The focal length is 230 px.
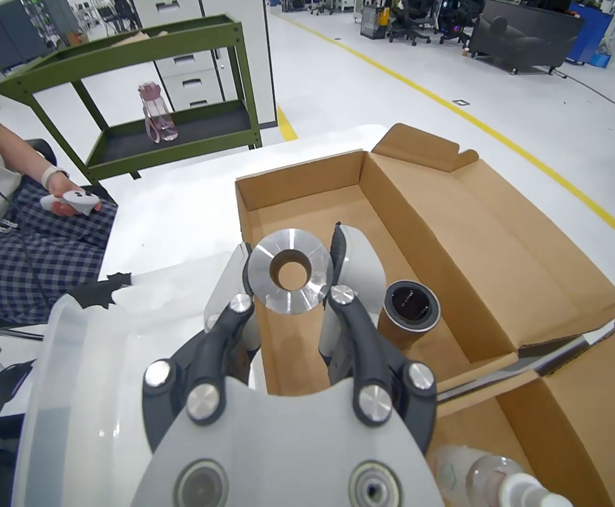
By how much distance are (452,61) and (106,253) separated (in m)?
3.837

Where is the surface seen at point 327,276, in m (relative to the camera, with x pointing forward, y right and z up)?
(0.105, 0.013, -0.014)

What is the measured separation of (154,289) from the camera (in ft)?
0.788

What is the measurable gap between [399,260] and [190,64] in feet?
6.144

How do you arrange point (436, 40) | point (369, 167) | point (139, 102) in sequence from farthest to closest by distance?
point (436, 40), point (139, 102), point (369, 167)

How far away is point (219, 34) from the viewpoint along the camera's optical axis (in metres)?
0.618

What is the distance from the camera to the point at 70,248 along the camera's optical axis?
48.1 cm

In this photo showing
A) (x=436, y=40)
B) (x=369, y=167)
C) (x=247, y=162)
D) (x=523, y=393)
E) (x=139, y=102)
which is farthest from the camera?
(x=436, y=40)

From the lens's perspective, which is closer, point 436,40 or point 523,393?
point 523,393

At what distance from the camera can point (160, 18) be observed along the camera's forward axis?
3.811 ft

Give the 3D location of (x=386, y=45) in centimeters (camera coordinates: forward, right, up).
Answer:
(299.6, 122.5, 276.9)

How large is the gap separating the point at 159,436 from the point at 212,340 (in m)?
0.027

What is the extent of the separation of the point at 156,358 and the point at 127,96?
10.591ft

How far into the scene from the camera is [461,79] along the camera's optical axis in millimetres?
2211

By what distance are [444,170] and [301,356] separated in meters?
0.421

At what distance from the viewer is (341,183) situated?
40.0cm

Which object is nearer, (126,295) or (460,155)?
(126,295)

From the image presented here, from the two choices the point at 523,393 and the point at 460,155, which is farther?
the point at 460,155

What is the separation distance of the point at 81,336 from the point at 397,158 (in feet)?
1.590

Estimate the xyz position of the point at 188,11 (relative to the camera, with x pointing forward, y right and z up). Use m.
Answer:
(1.178, -0.611, 1.300)

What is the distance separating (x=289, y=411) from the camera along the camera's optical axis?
56mm

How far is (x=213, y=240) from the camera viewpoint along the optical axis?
37.5cm

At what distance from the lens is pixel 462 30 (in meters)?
2.914
